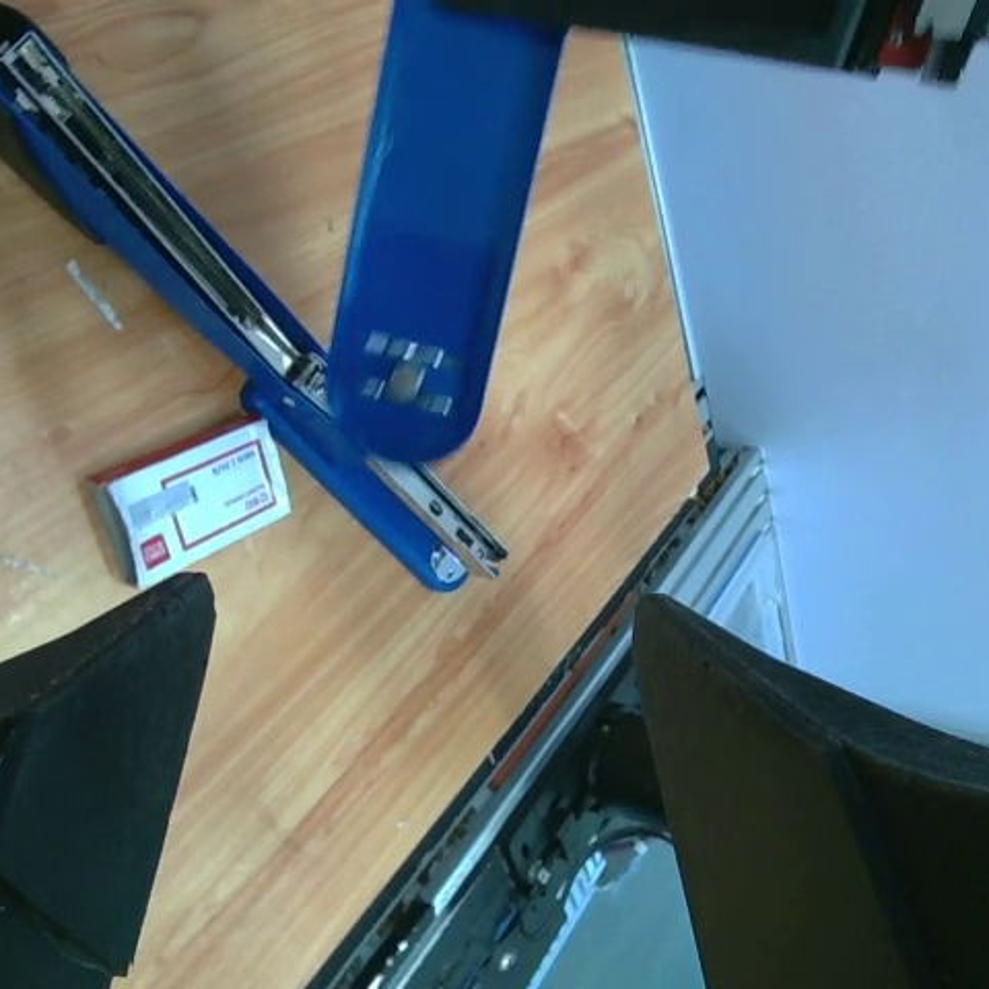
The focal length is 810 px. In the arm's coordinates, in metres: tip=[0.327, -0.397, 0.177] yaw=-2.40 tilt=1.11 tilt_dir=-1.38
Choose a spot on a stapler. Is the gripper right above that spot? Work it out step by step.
Stapler: pixel (9, 83)
Spot straight below the gripper: (63, 546)
Offset right in the picture: about -0.032 m
Offset up in the picture: about 0.130 m
Picture right, in the arm's axes = (cos(yaw), sin(yaw)) = (cos(-2.40), sin(-2.40)) = (-0.737, -0.675)
Picture up, in the arm's axes = (-sin(yaw), cos(yaw)) = (0.675, -0.737)
Move = offset right * picture right + offset up * picture up = -0.032 * (-0.737, -0.675) + 0.130 * (0.675, -0.737) = (0.111, -0.074) m
New position = tip + move = (0.327, -0.397) + (0.111, -0.074) = (0.438, -0.471) m
Length of the move = sqrt(0.111^2 + (-0.074)^2) = 0.133 m
Lined up (within 0.02 m)? 0.133 >= 0.02, so no
